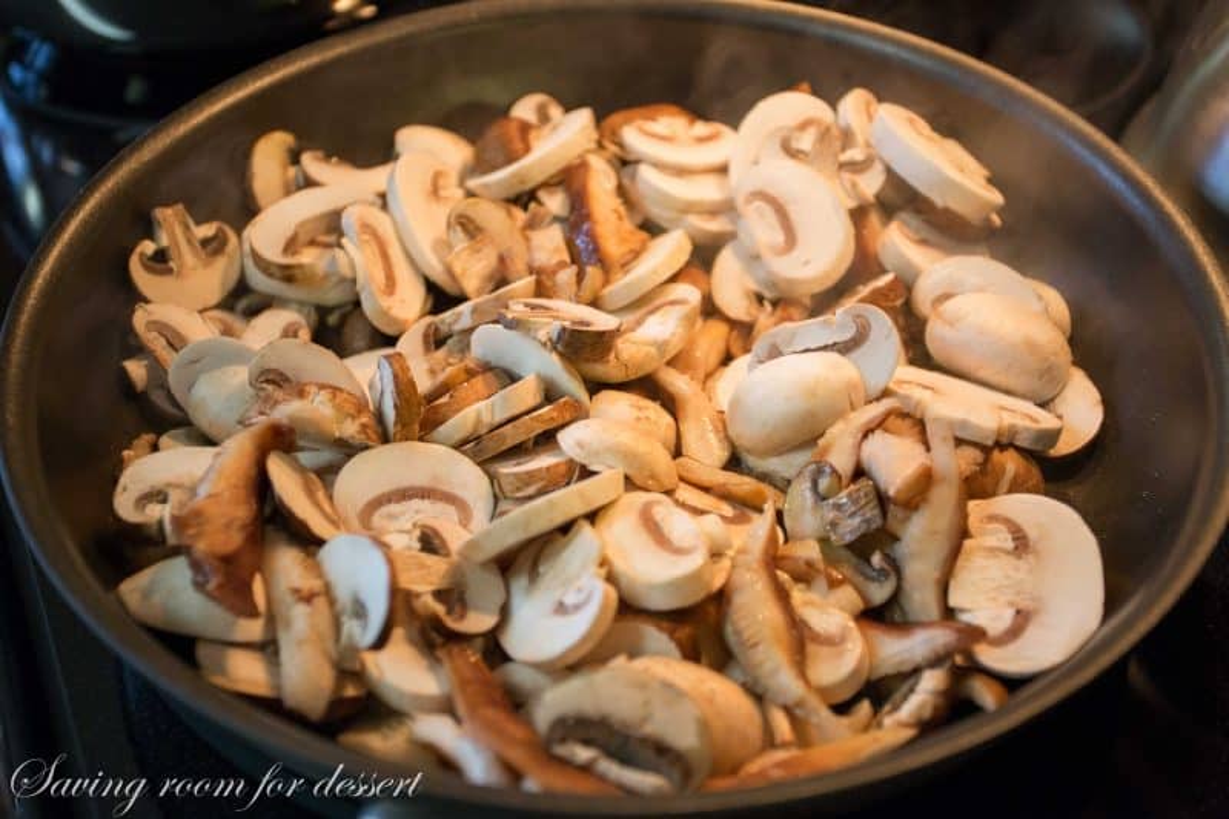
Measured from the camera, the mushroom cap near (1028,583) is 46.5 centimeters away.
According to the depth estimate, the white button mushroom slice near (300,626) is 43.5 centimeters from the camera.
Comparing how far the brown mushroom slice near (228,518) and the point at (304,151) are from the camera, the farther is the point at (304,151).
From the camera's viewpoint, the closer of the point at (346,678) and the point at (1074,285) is the point at (346,678).
